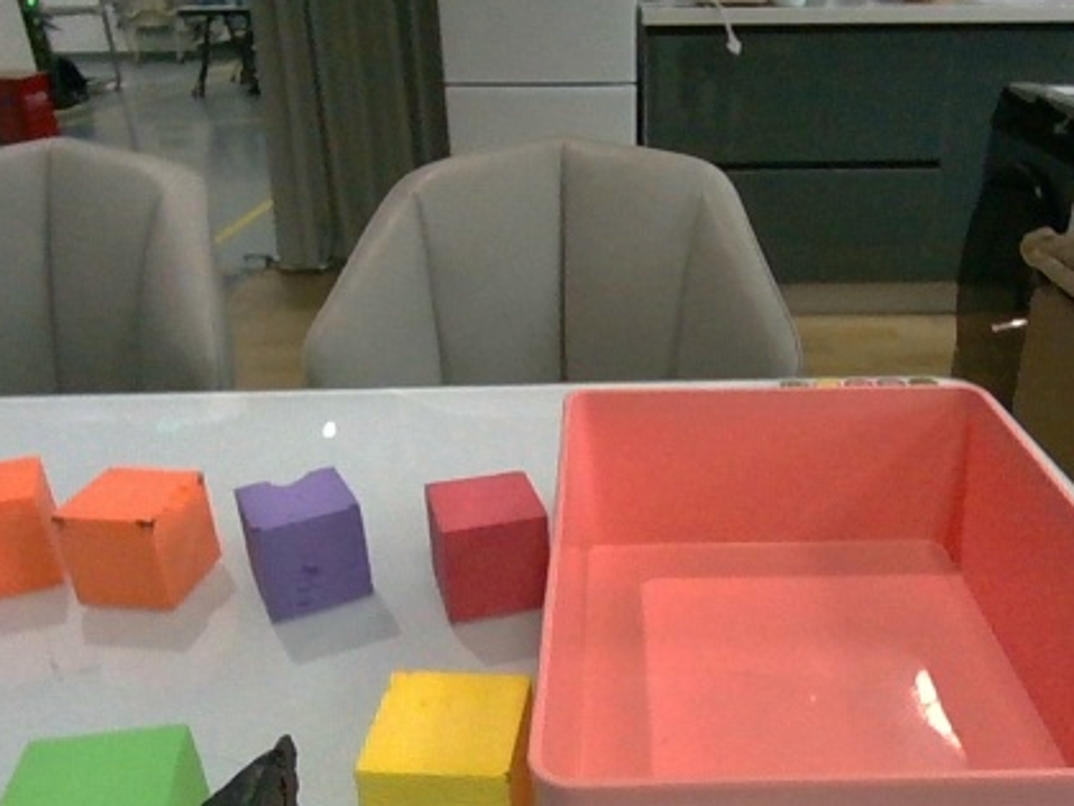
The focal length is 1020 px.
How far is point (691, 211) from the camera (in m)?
1.03
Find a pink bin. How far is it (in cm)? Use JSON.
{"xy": [857, 681], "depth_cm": 52.2}
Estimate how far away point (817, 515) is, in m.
0.63
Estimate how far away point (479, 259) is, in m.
1.05
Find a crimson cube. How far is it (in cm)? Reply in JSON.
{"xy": [487, 520], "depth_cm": 54.8}
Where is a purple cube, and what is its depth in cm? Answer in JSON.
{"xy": [305, 533], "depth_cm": 55.6}
